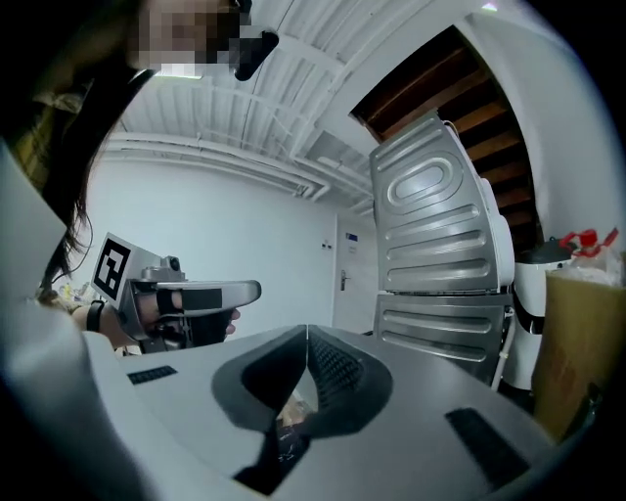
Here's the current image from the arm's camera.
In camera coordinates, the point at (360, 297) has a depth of 243.2 centimetres.
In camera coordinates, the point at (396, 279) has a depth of 56.0 centimetres.
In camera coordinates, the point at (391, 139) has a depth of 63.3 centimetres.
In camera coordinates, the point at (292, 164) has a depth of 171.1 centimetres.
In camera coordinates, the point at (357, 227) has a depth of 269.0 centimetres.
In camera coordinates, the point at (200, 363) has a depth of 4.5 centimetres.
